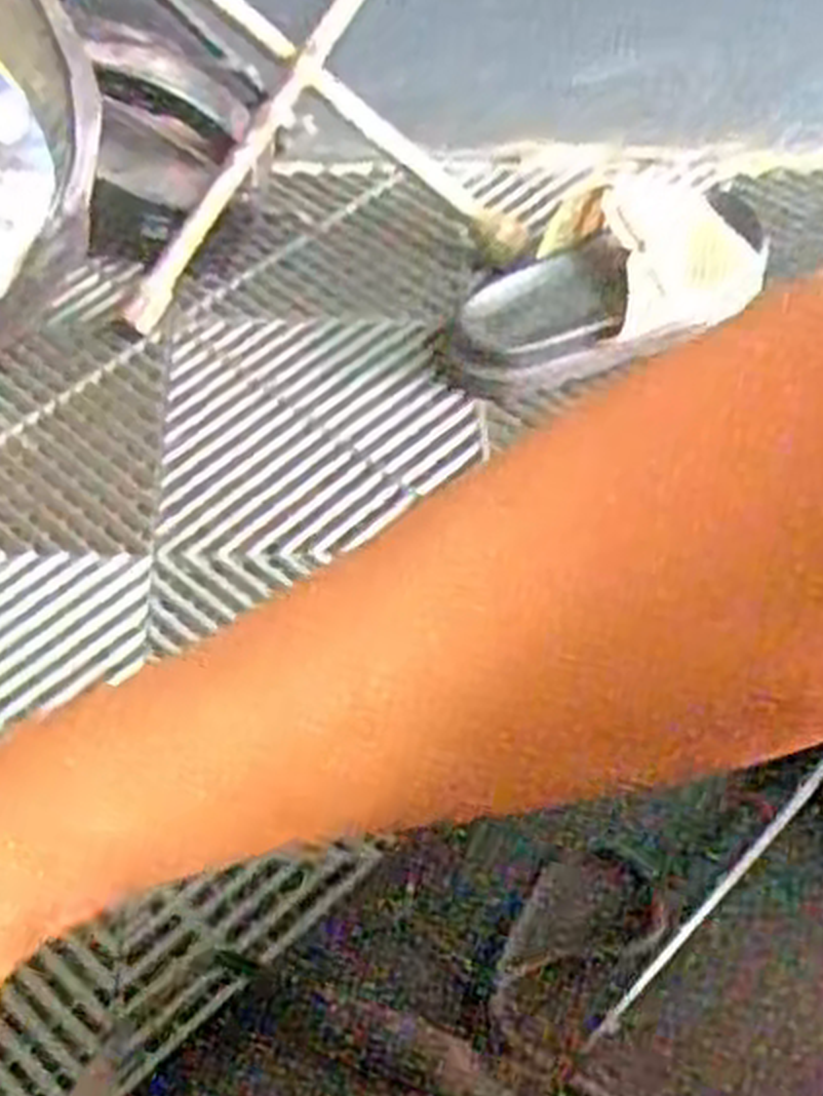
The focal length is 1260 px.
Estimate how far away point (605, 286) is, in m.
0.79
